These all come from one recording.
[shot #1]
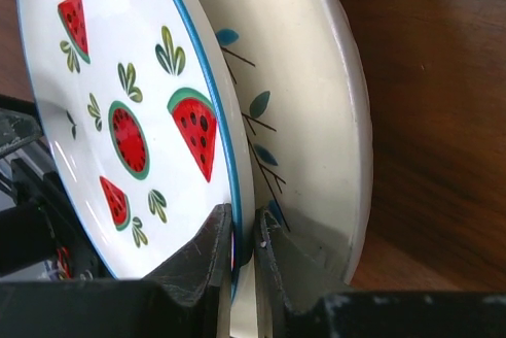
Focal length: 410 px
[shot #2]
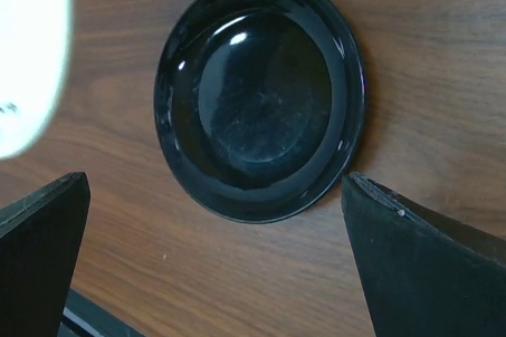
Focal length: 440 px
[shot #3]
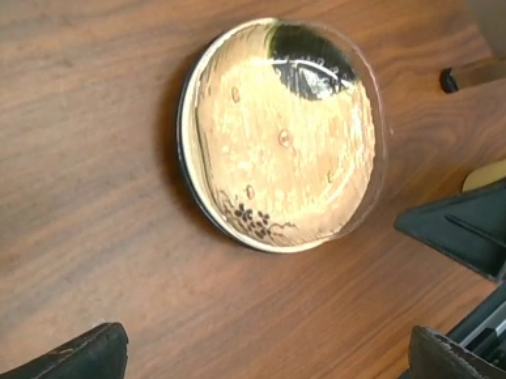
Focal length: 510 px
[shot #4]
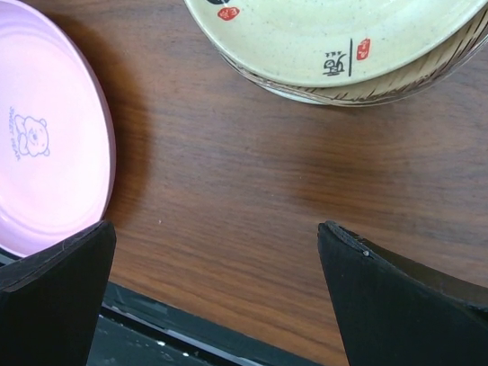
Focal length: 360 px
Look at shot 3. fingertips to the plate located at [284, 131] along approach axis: 8.5 in
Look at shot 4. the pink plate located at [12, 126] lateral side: left
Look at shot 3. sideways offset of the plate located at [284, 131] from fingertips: right: 0.1 in
